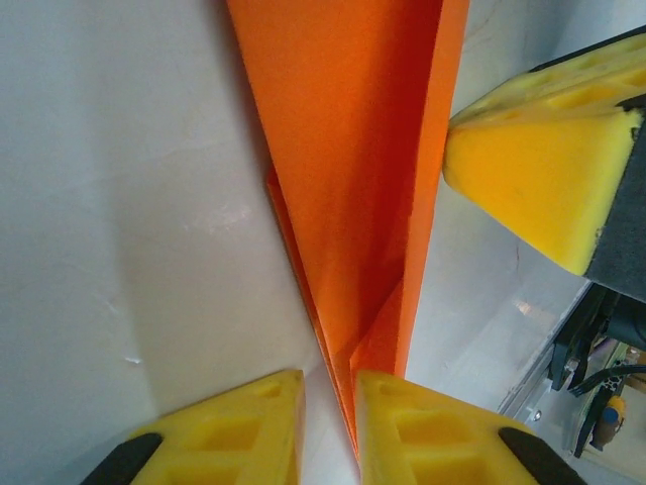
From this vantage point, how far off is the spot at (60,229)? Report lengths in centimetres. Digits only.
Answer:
5.1
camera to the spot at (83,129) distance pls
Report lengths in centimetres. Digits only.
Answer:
4.9
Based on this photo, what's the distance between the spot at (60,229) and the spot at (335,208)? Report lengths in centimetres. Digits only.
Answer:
4.7
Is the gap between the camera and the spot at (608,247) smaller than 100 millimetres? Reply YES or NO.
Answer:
YES
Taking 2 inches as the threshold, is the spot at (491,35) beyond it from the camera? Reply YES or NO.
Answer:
YES
